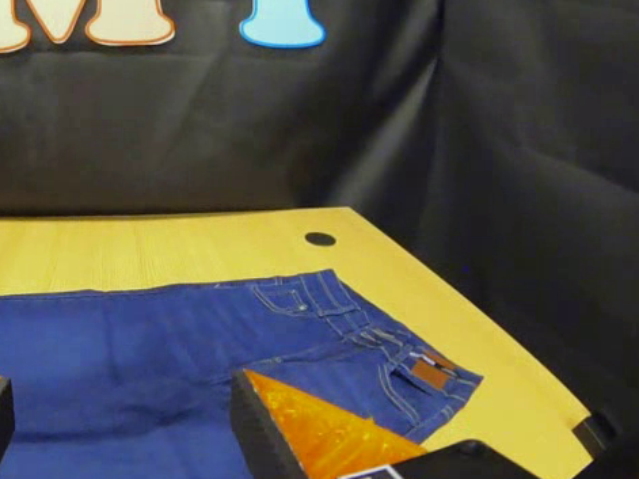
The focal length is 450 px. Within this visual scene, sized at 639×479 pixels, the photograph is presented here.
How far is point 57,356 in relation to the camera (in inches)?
13.93

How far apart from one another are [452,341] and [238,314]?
0.961ft

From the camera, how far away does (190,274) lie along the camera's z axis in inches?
23.87

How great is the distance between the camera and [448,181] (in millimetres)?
1055

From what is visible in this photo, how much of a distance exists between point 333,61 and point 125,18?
1.330ft

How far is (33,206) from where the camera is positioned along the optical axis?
0.644 meters

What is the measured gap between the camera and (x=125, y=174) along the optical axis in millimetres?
696

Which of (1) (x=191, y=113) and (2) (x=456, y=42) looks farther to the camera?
(2) (x=456, y=42)

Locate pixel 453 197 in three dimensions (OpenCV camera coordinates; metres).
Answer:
(0.346, -0.103, 1.060)

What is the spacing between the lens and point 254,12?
680 millimetres

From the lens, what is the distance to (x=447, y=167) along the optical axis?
1.043 meters

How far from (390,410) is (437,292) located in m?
0.322

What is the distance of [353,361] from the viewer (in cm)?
43.9

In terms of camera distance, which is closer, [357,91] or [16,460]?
[16,460]

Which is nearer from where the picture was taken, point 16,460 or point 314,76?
point 16,460

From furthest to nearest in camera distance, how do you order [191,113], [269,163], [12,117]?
[269,163] > [191,113] > [12,117]

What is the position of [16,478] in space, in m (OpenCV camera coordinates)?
(-0.183, 0.207, 0.217)

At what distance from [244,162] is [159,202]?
0.598 ft

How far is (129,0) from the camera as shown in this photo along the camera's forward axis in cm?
55.8

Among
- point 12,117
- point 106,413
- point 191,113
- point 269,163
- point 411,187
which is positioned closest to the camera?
point 106,413

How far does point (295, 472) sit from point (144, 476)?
0.237 meters

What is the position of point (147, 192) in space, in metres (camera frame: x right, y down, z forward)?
(-0.305, -0.096, 0.735)

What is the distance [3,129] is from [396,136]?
80.9 centimetres
